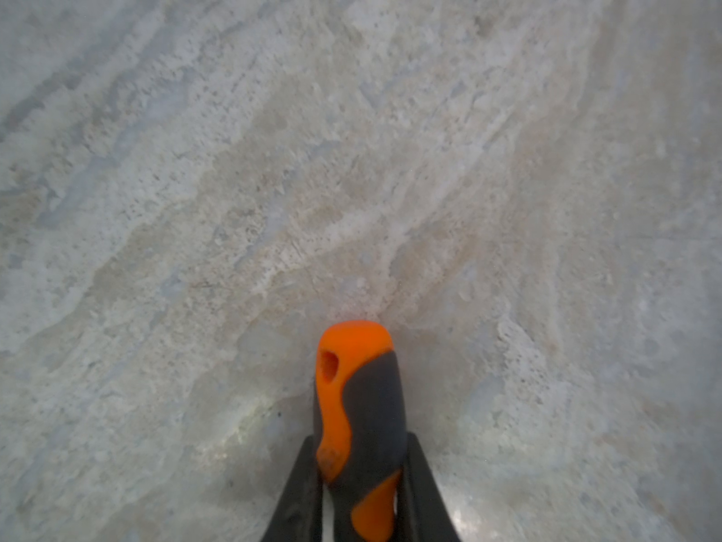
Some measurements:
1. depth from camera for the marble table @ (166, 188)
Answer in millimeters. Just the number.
97
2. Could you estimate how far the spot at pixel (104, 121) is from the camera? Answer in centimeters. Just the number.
10
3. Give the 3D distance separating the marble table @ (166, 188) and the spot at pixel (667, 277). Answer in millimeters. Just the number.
166
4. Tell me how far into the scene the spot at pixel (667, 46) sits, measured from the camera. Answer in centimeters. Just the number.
10
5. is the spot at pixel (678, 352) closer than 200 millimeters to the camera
Yes
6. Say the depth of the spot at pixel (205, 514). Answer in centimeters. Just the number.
10
